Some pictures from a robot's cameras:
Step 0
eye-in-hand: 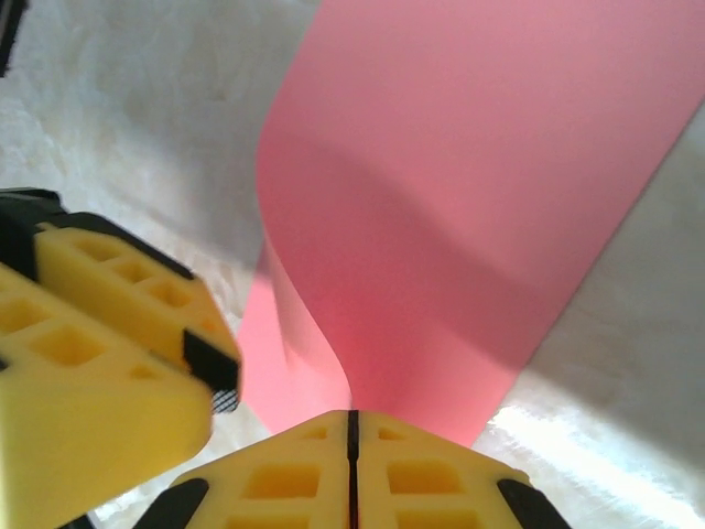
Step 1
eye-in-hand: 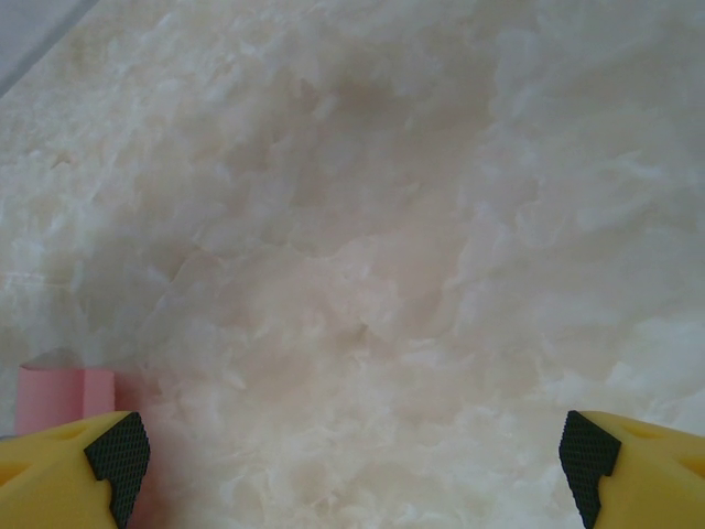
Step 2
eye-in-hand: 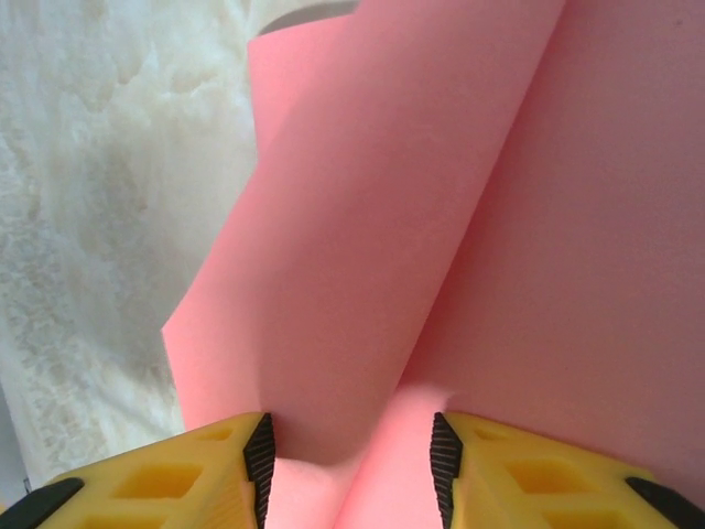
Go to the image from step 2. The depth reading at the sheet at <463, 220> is 3.1 inches.
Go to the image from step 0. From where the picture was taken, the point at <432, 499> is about 2.3 inches away.
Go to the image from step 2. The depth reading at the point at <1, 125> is 10.3 inches.
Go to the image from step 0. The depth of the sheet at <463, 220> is 4.4 inches.
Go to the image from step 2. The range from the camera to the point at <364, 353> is 3.7 inches.
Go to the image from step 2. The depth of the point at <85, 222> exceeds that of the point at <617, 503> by 5.9 inches.
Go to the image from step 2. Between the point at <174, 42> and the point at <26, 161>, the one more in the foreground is the point at <174, 42>.
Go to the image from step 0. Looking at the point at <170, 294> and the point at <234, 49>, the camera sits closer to the point at <170, 294>.
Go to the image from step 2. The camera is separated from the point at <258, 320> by 4.1 inches.
